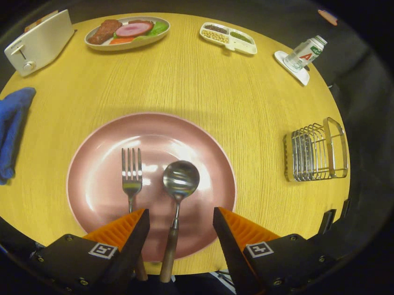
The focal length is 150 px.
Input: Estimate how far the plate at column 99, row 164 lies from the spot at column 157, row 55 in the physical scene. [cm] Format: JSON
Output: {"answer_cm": 24.9}
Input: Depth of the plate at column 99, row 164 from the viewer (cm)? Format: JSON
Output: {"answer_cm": 16.0}
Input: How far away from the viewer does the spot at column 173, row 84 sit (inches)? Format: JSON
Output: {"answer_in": 9.1}
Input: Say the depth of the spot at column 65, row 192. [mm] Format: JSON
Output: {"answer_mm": 140}
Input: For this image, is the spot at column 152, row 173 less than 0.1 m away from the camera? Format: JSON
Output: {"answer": false}
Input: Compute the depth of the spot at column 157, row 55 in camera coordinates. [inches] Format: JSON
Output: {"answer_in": 9.5}
